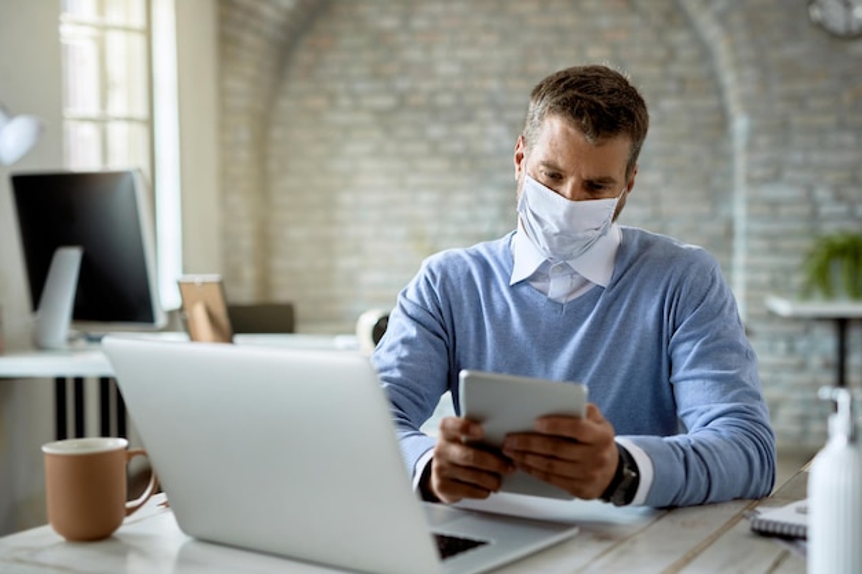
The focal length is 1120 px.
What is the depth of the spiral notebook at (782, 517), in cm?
121.8
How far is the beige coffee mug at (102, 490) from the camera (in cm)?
121.1
